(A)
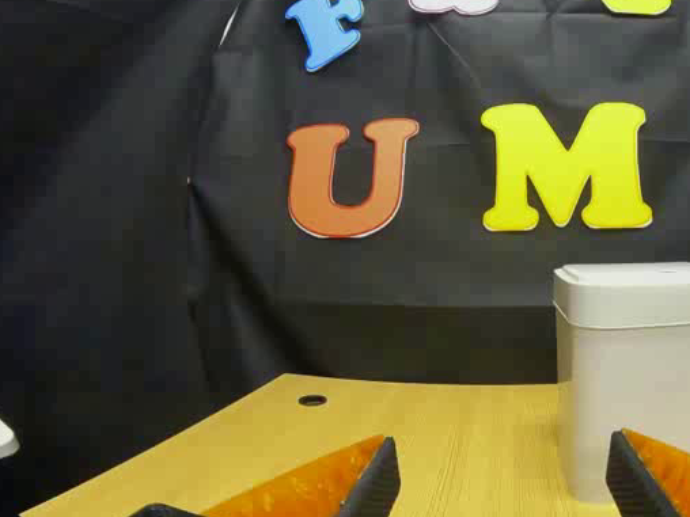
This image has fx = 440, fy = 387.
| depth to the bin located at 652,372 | 12.0in |
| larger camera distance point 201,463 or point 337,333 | Point 337,333 |
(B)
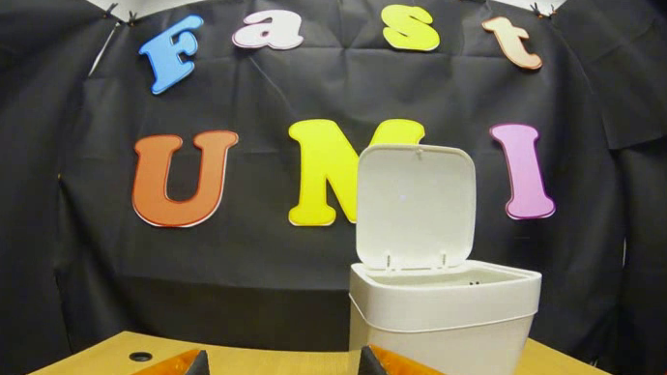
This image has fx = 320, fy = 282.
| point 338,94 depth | 33.5in |
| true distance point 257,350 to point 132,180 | 24.0in |
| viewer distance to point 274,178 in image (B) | 30.3in |
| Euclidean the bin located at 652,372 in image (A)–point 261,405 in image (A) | 26.4in |
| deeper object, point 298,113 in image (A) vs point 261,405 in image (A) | Point 298,113 in image (A) |
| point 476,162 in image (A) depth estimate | 34.0in |
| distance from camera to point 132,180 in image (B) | 28.3in |
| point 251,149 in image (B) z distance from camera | 31.0in |
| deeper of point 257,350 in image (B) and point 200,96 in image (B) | Point 200,96 in image (B) |
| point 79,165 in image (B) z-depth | 27.1in |
